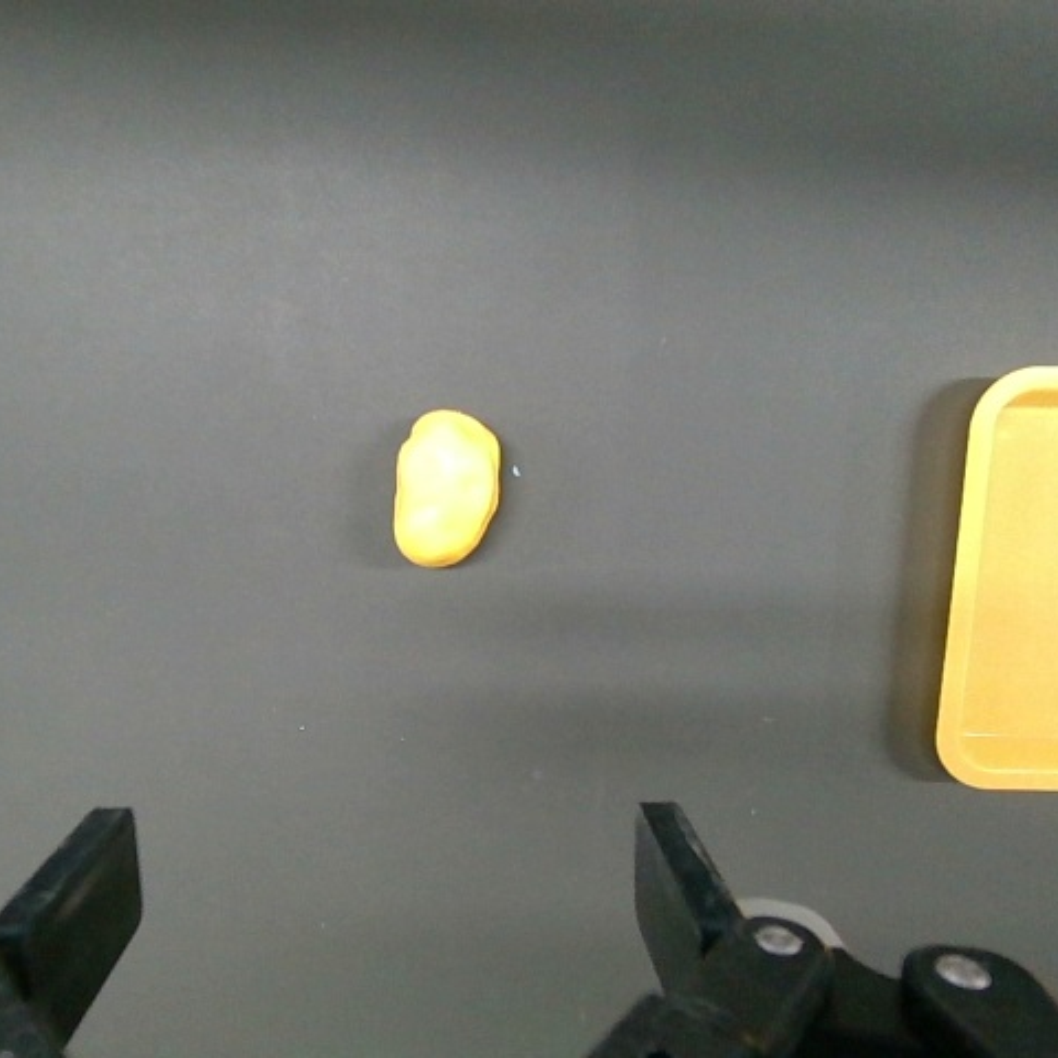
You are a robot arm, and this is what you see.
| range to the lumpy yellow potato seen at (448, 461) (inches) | 19.3 |
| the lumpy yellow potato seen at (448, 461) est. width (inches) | 2.3 |
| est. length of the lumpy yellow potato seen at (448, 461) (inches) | 3.6 |
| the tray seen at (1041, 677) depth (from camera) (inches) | 21.6 |
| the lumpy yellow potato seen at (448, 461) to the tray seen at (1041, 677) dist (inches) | 16.2 |
